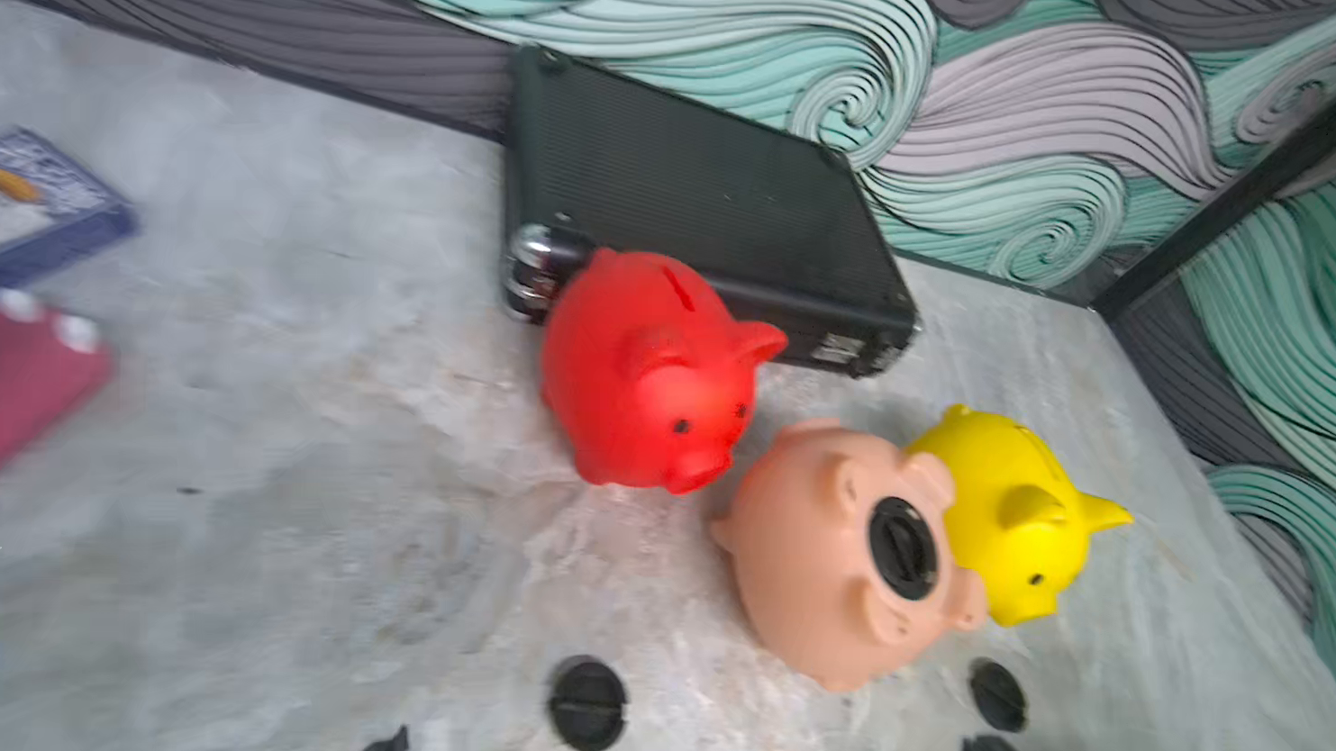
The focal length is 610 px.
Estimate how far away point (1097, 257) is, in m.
0.755
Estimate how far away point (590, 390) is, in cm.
28.4
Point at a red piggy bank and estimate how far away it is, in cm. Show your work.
Location: (650, 360)
Opposite edges: (595, 484), (694, 272)
Apparent size = √((694 - 595)² + (484 - 272)²) = 234 px
Real size ≈ 11.3 cm
Distance from the camera = focal length · real size / apparent size = 610 · 11.3 / 234 = 29.5 cm
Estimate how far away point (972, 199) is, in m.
0.649
